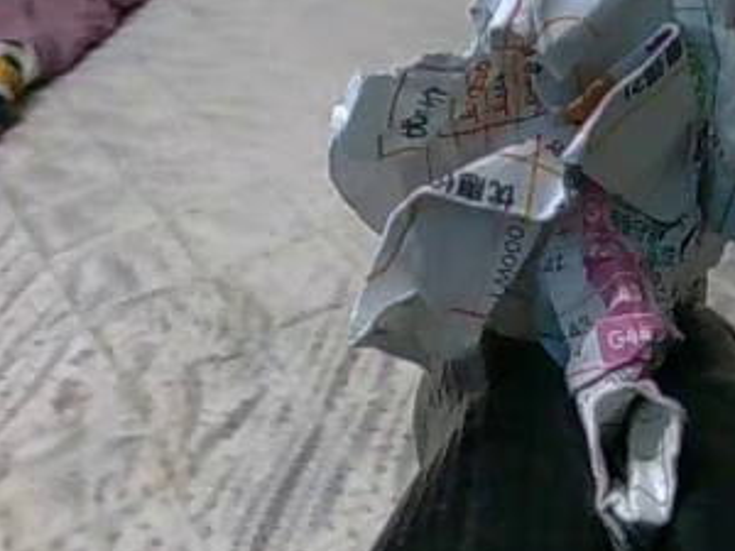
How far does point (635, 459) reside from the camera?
6.3 cm

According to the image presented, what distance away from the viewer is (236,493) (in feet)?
1.926

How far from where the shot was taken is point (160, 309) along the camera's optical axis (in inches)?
29.18

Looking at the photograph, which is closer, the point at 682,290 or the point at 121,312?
the point at 682,290

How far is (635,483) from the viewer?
0.062m

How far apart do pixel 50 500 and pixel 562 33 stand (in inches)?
22.98

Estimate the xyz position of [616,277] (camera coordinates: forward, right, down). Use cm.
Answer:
(7.2, 1.8, 0.0)

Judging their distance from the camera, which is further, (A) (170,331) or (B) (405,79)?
(A) (170,331)

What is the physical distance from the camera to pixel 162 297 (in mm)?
752

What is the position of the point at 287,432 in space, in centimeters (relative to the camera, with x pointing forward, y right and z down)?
(61.8, -4.6, 9.6)

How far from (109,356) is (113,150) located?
29.3cm

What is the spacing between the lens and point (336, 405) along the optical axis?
631mm

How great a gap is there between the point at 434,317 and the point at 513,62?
2.3 cm

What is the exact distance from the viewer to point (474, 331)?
0.249 ft

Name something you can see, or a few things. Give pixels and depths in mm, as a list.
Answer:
- paper (581, 121): 80 mm

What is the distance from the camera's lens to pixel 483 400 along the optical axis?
0.228 feet

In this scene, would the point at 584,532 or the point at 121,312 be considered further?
the point at 121,312
